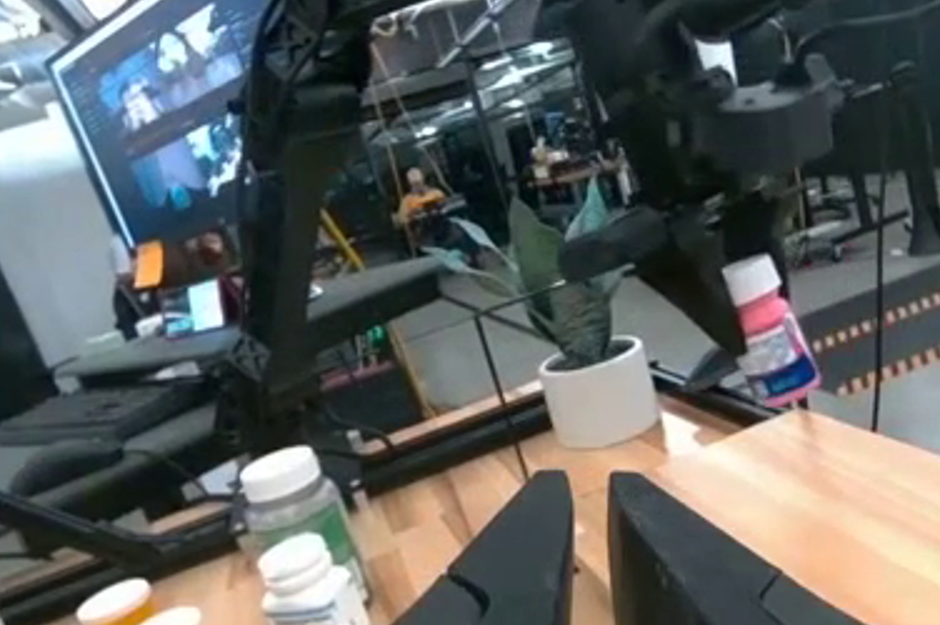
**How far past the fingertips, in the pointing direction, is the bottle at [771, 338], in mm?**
324

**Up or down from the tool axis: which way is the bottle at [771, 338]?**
down

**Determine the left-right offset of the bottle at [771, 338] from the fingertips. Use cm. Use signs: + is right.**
+12.7

